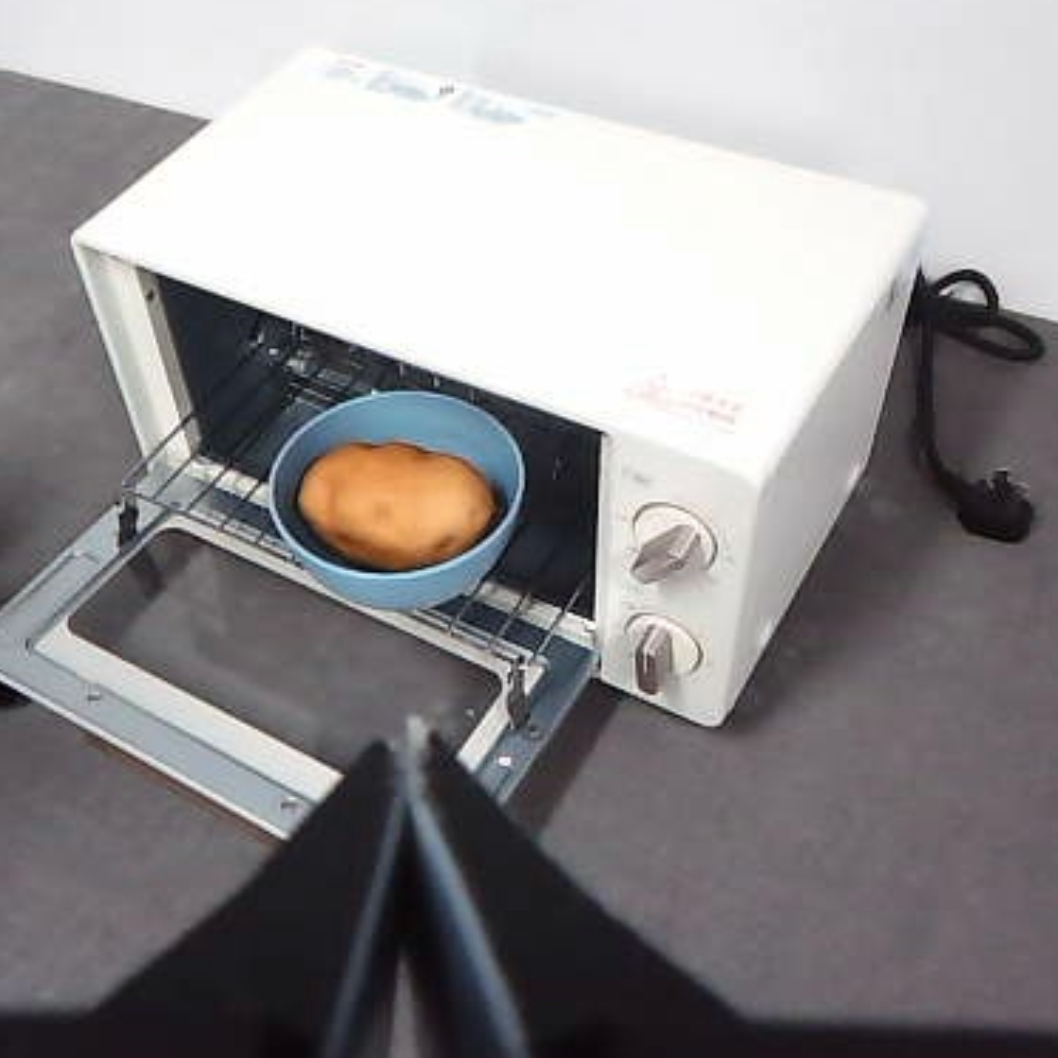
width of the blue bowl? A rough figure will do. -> 12 cm
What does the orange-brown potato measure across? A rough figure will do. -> 6 cm
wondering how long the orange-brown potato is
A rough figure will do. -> 9 cm
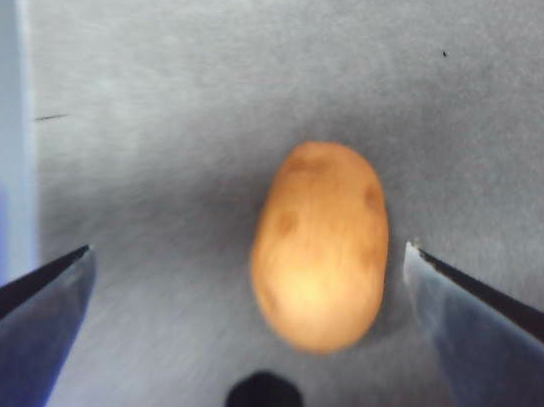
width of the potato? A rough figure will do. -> 6 cm
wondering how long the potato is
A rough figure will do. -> 9 cm
